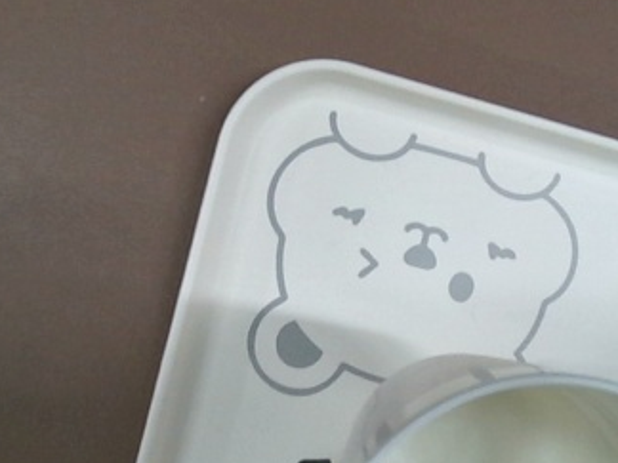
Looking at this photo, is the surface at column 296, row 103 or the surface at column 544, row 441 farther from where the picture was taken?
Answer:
surface at column 296, row 103
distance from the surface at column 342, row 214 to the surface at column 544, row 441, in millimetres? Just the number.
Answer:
91
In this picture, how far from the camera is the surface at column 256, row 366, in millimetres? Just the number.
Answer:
233
